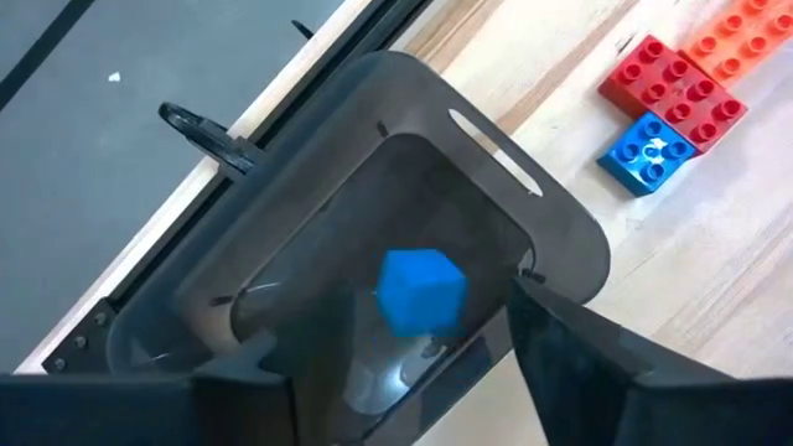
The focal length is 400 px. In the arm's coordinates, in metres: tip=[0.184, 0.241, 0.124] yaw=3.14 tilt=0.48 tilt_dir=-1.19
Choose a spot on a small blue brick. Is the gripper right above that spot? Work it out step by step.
Small blue brick: pixel (651, 150)
Spot straight below the gripper: (461, 279)
Gap right in the image ≈ 0.103 m
Gap up in the image ≈ 0.068 m
Image right, in the arm's axes = (cos(yaw), sin(yaw)) = (cos(3.14), sin(3.14)) = (-1.000, 0.002)
Image up, in the arm's axes = (-sin(yaw), cos(yaw)) = (-0.002, -1.000)
Move = gap right × image right + gap up × image up = 0.103 × (-1.000, 0.002) + 0.068 × (-0.002, -1.000) = (-0.103, -0.068) m
Goal = tip + move = (0.184, 0.241) + (-0.103, -0.068) = (0.081, 0.173) m
Length of the move = √((-0.103)² + (-0.068)²) = 0.123 m
Lined up (within 0.02 m)? 0.123 ≥ 0.02, so no
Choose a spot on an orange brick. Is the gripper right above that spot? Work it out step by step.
Orange brick: pixel (745, 32)
Spot straight below the gripper: (461, 279)
Gap right in the image ≈ 0.150 m
Gap up in the image ≈ 0.126 m
Image right, in the arm's axes = (cos(yaw), sin(yaw)) = (cos(3.14), sin(3.14)) = (-1.000, 0.002)
Image up, in the arm's axes = (-sin(yaw), cos(yaw)) = (-0.002, -1.000)
Move = gap right × image right + gap up × image up = 0.150 × (-1.000, 0.002) + 0.126 × (-0.002, -1.000) = (-0.150, -0.126) m
Goal = tip + move = (0.184, 0.241) + (-0.150, -0.126) = (0.034, 0.115) m
Length of the move = √((-0.150)² + (-0.126)²) = 0.196 m
Lined up (within 0.02 m)? 0.196 ≥ 0.02, so no
